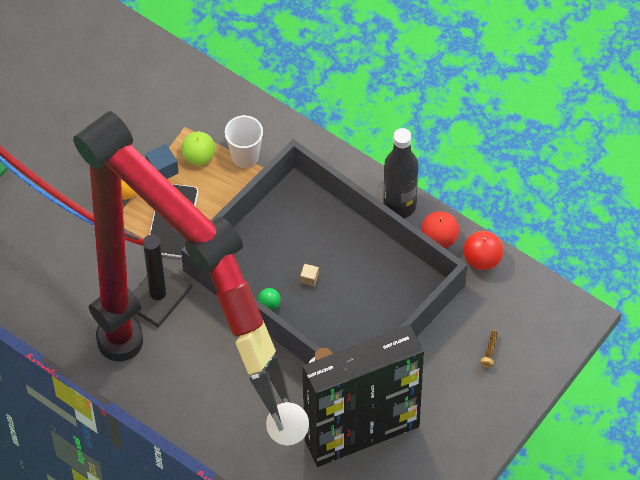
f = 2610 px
Estimate how far the bottle at (401, 176) lies from the bolt at (489, 352) in the physical scene. In meters, please. Approximately 0.34 metres
Now find how far the box at (363, 395) is from the cube at (309, 274). In meters, please. Approximately 0.38 metres
Please report the distance between the lens and the spot at pixel (268, 293). In meters, please. Approximately 4.54 metres
Measure the spot at pixel (339, 263) to the spot at pixel (363, 149), straight line. In meters, please. Approximately 1.09 metres
